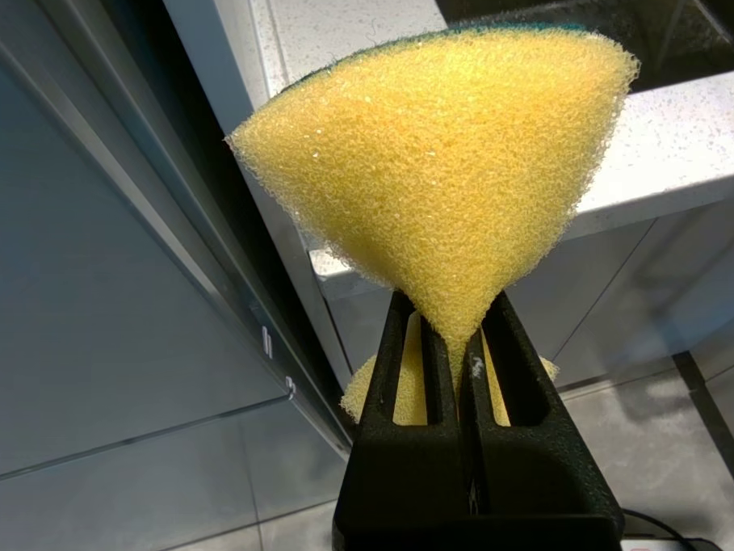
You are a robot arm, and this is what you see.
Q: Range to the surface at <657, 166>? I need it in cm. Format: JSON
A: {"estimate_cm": 40.0}
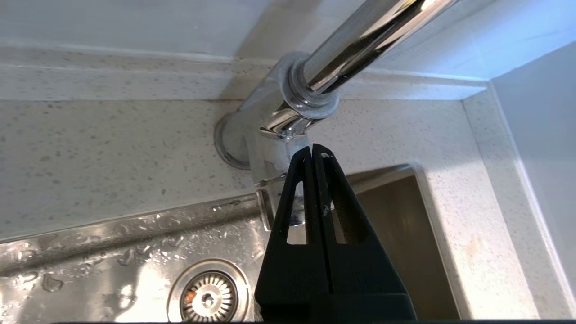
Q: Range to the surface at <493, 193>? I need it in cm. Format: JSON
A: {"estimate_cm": 45.3}
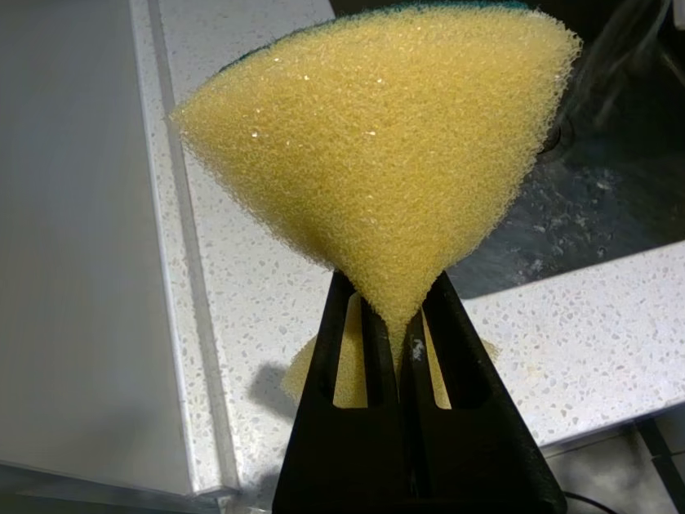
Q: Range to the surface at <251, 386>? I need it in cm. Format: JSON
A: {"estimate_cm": 34.2}
